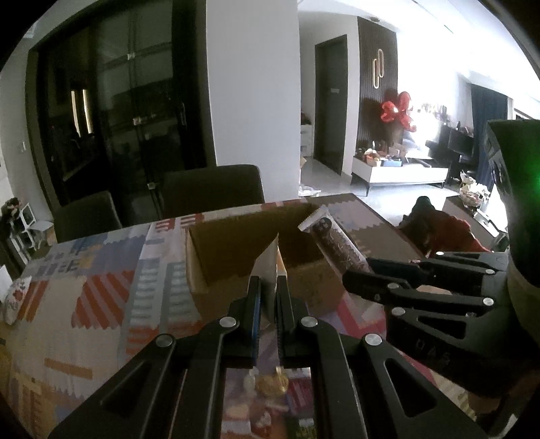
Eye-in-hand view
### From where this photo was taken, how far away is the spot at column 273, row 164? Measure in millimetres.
1427 millimetres.

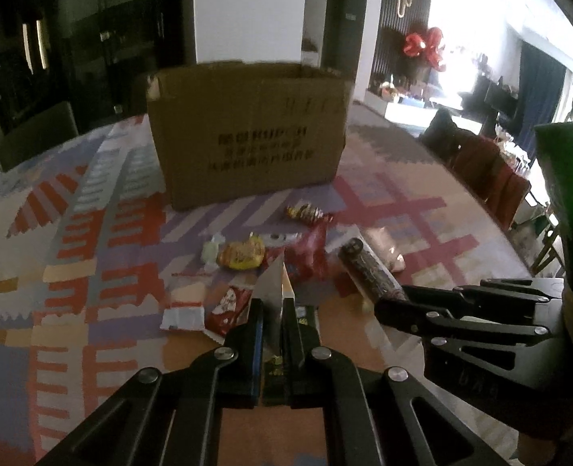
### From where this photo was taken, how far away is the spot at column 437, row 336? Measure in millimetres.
98 millimetres.

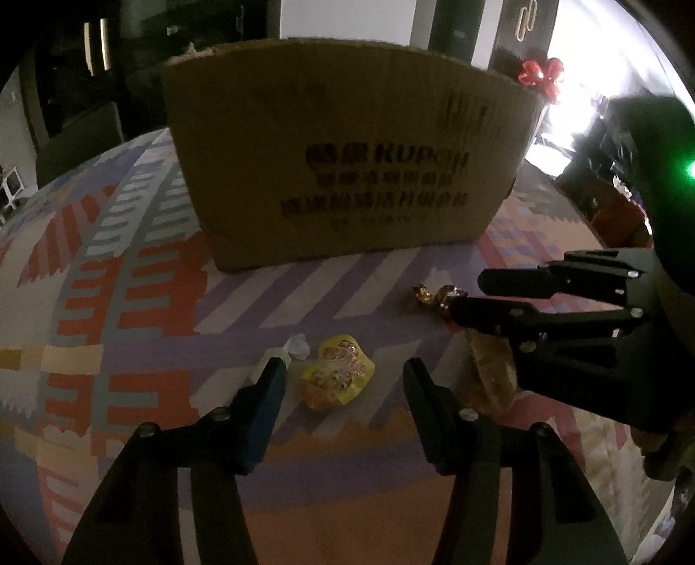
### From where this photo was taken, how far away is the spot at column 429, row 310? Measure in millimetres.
184 millimetres.

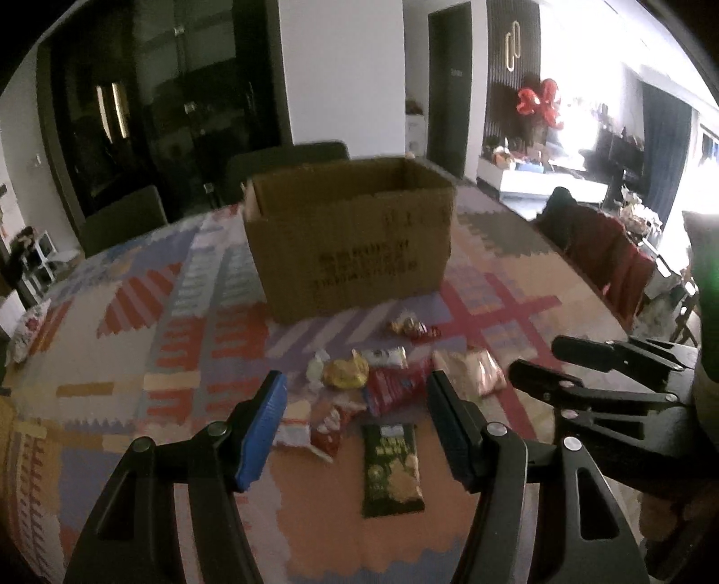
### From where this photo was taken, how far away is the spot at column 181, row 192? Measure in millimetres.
1293 millimetres.

